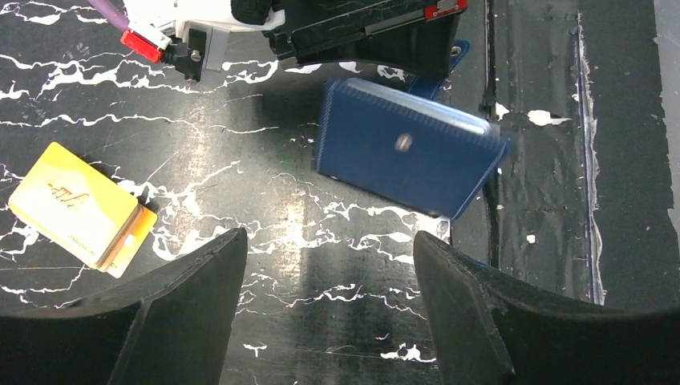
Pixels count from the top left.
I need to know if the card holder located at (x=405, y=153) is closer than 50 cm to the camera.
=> Yep.
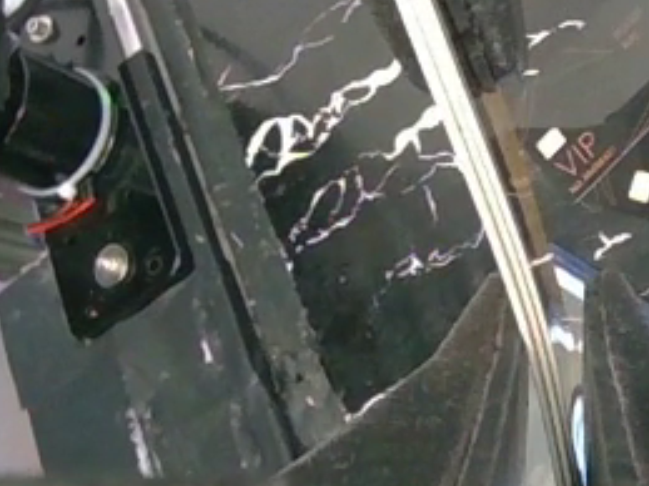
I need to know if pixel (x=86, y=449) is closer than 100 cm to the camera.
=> Yep.
